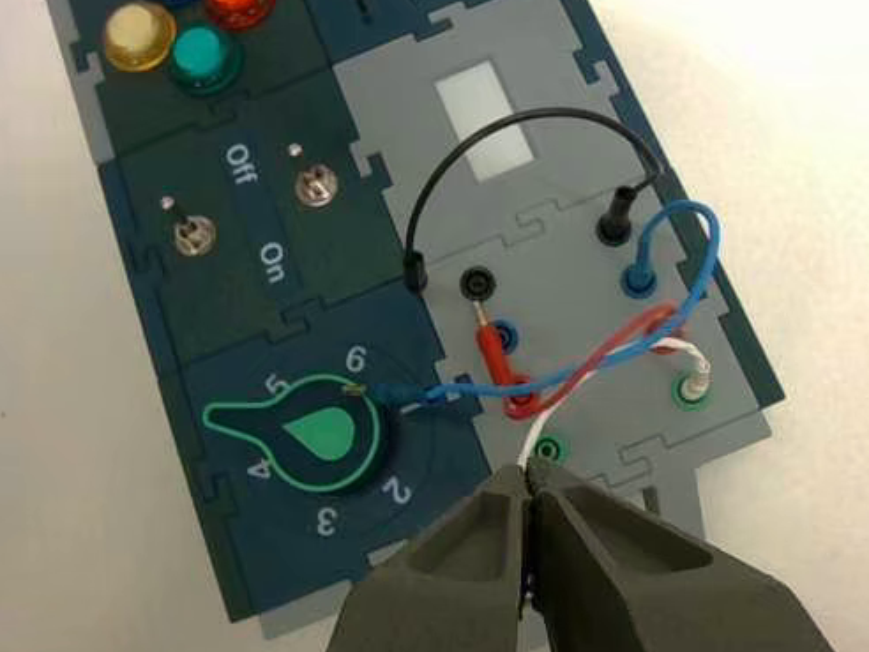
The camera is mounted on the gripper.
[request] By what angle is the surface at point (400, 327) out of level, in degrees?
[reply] 1
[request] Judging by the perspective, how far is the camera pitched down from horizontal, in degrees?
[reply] 73
